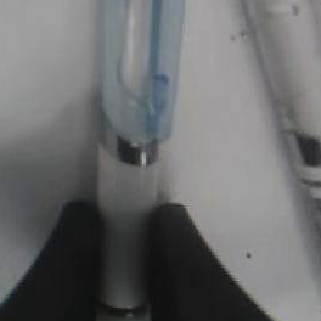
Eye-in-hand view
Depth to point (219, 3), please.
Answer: 0.107 meters.
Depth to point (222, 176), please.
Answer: 0.122 meters.
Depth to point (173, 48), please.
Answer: 0.106 meters.
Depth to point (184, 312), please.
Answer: 0.084 meters.
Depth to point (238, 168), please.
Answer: 0.122 meters.
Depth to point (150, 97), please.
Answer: 0.106 meters.
